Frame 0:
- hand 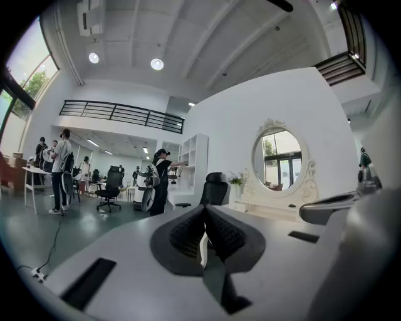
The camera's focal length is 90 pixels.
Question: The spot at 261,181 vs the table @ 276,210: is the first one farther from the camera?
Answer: yes

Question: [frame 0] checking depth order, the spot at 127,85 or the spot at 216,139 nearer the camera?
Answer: the spot at 216,139

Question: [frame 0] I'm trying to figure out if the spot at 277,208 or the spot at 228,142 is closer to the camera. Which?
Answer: the spot at 277,208

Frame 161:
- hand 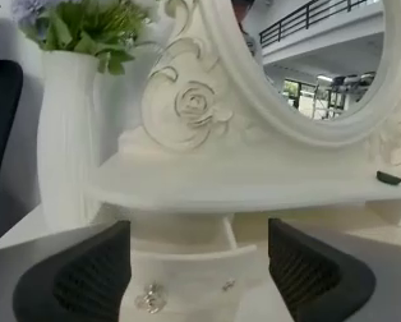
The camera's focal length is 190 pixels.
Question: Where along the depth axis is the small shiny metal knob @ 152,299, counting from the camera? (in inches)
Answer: 6.2 inches

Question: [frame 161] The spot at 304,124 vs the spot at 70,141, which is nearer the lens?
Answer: the spot at 70,141

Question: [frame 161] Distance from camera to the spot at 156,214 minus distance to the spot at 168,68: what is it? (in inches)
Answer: -2.4 inches

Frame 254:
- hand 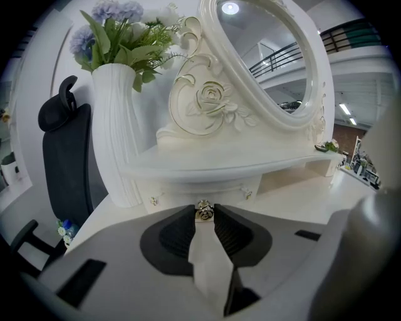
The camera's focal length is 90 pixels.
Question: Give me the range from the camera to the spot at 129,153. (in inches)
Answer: 4.9 inches

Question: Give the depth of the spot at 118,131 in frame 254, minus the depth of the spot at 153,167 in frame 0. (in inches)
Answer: -55.8 inches

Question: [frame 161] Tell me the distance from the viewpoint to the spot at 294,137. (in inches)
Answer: 12.3 inches

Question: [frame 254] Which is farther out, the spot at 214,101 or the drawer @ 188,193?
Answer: the spot at 214,101

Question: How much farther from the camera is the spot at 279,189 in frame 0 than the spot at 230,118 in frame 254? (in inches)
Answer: 18.0 inches

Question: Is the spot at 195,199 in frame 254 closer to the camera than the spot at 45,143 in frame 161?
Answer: yes

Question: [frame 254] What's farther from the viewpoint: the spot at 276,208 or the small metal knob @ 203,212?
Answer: the spot at 276,208

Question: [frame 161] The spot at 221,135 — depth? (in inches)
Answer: 12.3 inches

